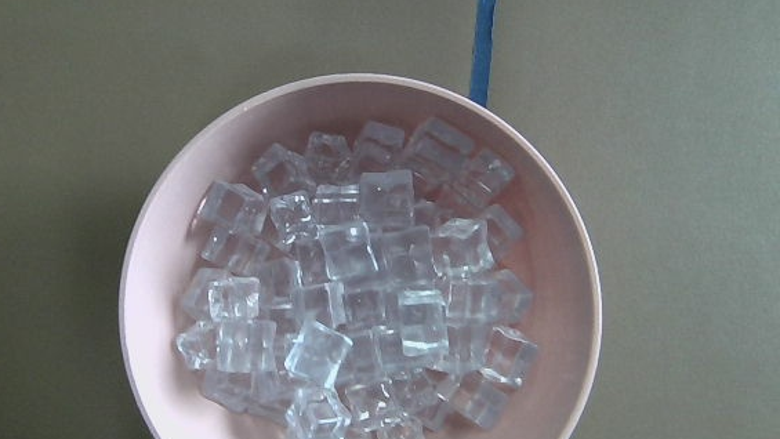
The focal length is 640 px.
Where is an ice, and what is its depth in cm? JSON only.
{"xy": [232, 205], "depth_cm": 30.8}
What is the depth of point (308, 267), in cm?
31.2
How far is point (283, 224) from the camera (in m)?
0.314
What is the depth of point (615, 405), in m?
0.362
